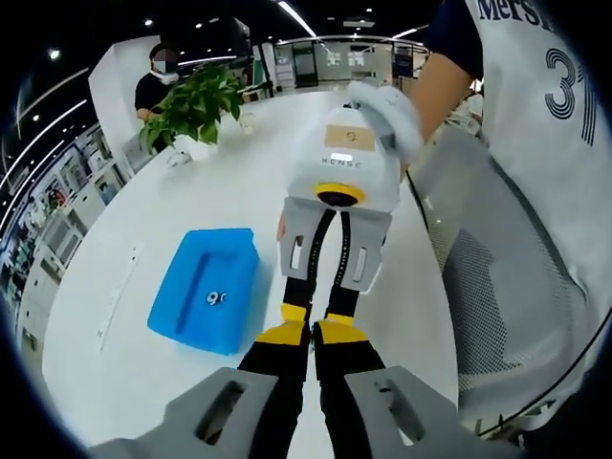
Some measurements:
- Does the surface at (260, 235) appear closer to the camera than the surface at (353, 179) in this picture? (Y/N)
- N
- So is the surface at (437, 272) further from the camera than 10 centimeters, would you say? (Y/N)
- Y
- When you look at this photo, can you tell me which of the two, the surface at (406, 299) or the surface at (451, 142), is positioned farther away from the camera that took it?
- The surface at (451, 142), it's more distant.
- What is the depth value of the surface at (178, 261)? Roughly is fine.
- The depth is 25 centimeters.
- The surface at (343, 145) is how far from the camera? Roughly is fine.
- Roughly 9 centimeters.
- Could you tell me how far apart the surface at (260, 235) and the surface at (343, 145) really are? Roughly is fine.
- My estimate is 26 centimeters.
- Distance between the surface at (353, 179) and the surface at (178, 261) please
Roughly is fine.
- Around 28 centimeters, point to point.
